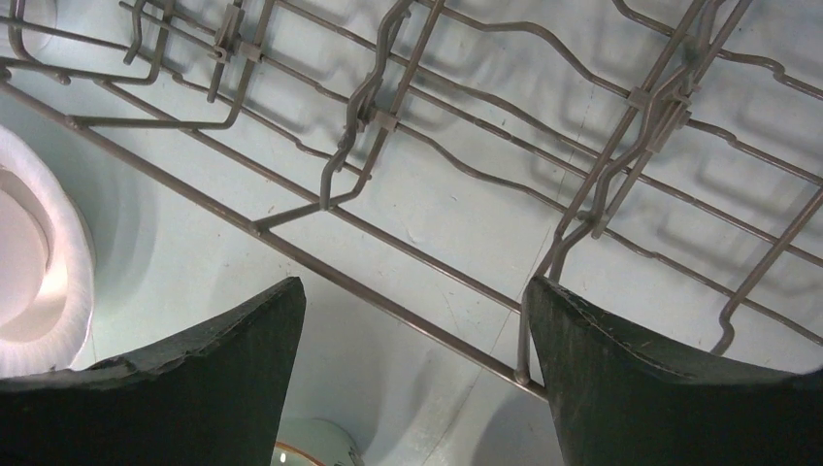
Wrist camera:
Q1. Tell me how much farther the gripper must advance to line up with the dish rack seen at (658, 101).
A1. Roughly 8.2 cm.

Q2. how much left or right till im lined up with the dish rack
A2. Right 10.9 cm.

